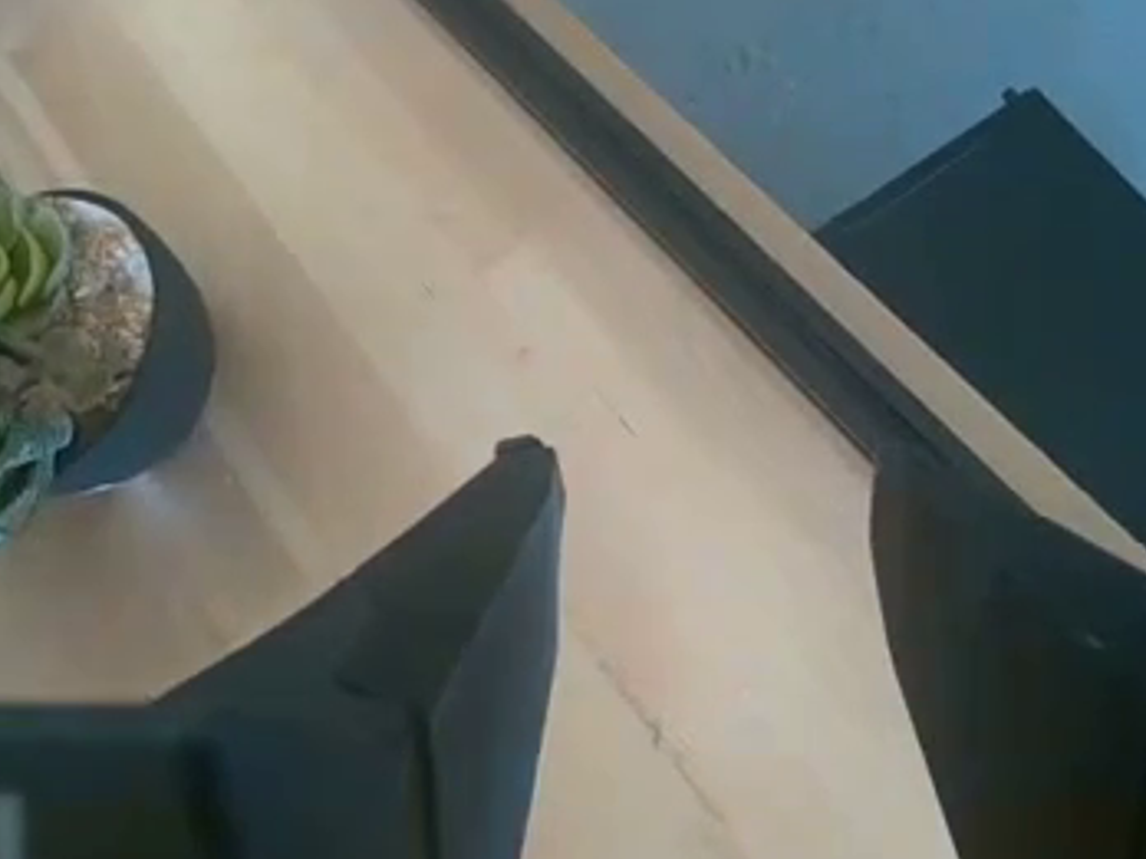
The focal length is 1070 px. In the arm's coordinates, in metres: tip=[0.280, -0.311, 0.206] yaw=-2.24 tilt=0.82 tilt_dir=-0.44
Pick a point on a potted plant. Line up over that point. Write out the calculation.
Potted plant: at (21, 390)
Going straight down, the gripper lands at: (836, 717)
Offset right in the picture ≈ -0.212 m
Offset up in the picture ≈ 0.084 m
Picture right, in the arm's axes = (cos(yaw), sin(yaw)) = (cos(-2.24), sin(-2.24)) = (-0.620, -0.784)
Picture up, in the arm's axes = (-sin(yaw), cos(yaw)) = (0.784, -0.620)
Move = offset right × picture right + offset up × picture up = -0.212 × (-0.620, -0.784) + 0.084 × (0.784, -0.620) = (0.197, 0.114) m
Target = tip + move = (0.280, -0.311) + (0.197, 0.114) = (0.477, -0.197) m
Distance to move = √(0.197² + 0.114²) = 0.228 m
Lined up already (within 0.02 m)? 0.228 ≥ 0.02, so no
